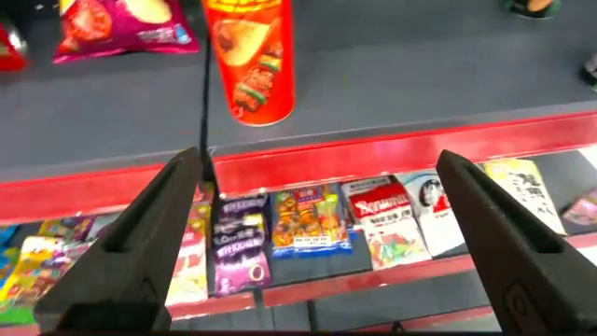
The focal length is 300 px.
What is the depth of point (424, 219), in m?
0.646
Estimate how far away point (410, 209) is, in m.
0.644
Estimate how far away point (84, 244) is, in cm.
61.3
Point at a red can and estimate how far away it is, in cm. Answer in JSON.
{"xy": [249, 23], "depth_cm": 19.8}
